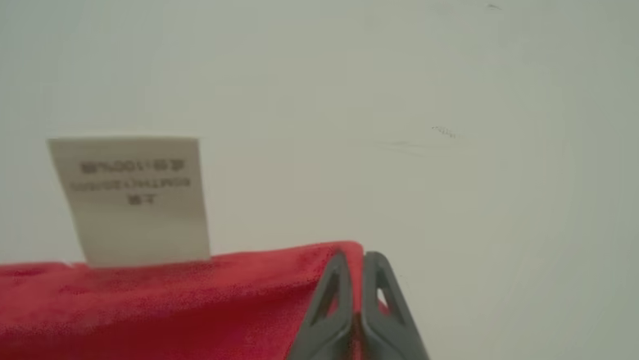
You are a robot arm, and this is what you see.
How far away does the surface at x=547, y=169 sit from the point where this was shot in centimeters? around 28.7 centimeters
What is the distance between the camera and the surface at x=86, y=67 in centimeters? around 33.6 centimeters
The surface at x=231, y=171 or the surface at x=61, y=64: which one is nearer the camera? the surface at x=231, y=171
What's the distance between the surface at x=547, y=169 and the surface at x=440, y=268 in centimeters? around 11.0 centimeters
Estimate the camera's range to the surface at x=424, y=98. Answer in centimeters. around 30.8 centimeters
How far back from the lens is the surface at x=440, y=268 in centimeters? around 28.3 centimeters
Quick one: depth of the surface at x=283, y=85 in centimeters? around 31.1 centimeters
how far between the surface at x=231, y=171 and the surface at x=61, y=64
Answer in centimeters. around 15.9 centimeters
